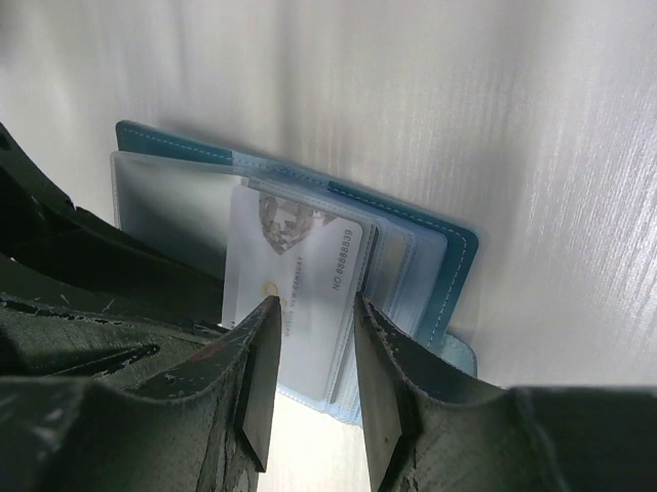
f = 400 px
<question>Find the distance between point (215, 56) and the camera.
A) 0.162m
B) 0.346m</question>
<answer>A)</answer>
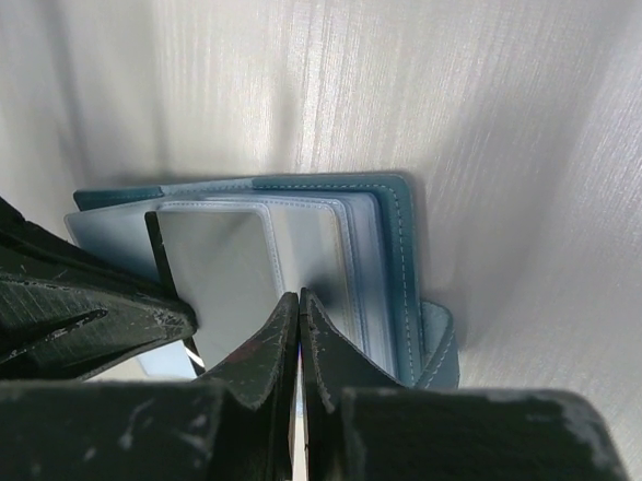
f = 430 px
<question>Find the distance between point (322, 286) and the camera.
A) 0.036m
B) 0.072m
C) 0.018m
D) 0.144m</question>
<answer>D)</answer>
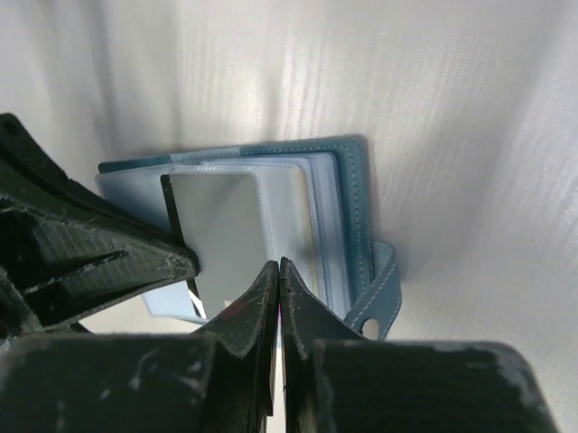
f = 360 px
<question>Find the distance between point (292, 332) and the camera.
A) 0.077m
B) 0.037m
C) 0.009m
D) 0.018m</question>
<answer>A)</answer>
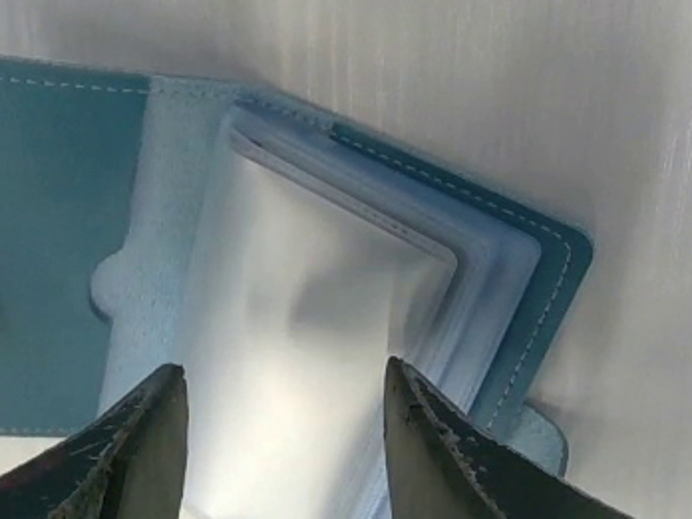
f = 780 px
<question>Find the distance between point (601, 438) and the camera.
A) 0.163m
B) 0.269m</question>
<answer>A)</answer>
